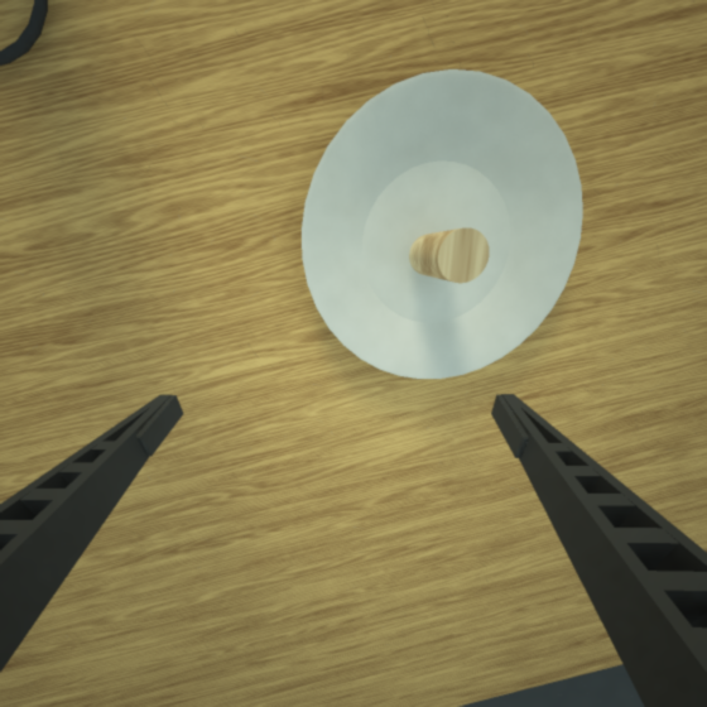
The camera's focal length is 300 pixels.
- hand-cam up/down offset from the tool axis to the plate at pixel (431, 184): up 0.063 m
- the cylinder left or right of hand: right
- the plate horizontal side vs hand: right
- TCP delta to pixel (158, 516): left 0.197 m; down 0.233 m; forward 0.093 m
- camera depth of the cylinder: 0.178 m
- shift to point the jaws at pixel (121, 567): left 0.247 m; down 0.298 m
- sideways move to pixel (380, 270): right 0.025 m
